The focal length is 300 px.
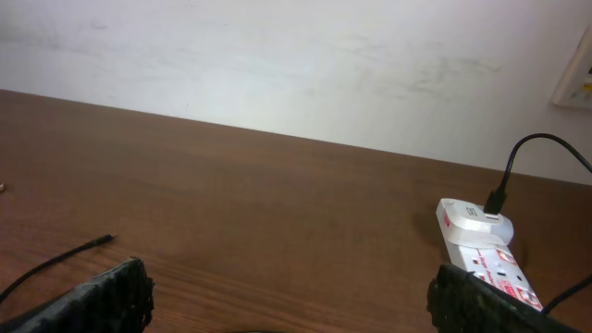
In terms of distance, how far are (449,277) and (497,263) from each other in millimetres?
295

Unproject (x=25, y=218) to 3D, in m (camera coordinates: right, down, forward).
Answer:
(-0.317, 0.063, 0.352)

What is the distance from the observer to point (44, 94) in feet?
2.345

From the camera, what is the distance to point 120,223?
1.176 ft

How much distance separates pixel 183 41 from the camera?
1.938ft

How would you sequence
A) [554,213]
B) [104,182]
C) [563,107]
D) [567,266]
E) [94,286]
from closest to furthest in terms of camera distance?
[94,286] < [567,266] < [104,182] < [554,213] < [563,107]

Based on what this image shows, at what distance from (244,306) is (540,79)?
58.3 centimetres

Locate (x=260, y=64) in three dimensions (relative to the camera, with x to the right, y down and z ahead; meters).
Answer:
(-0.064, -0.197, 0.582)

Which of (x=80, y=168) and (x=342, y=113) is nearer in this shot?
(x=80, y=168)

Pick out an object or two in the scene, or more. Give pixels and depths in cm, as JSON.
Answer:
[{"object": "white adapter", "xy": [473, 218], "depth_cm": 33.2}]

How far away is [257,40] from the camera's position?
562 mm

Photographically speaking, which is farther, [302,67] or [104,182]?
[302,67]

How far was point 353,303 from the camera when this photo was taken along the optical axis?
28.9 centimetres

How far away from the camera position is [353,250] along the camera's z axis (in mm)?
355

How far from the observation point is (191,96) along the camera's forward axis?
0.641 m

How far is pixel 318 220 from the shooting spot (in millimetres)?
399

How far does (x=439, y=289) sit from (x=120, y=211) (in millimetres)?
391

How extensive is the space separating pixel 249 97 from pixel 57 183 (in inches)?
13.91
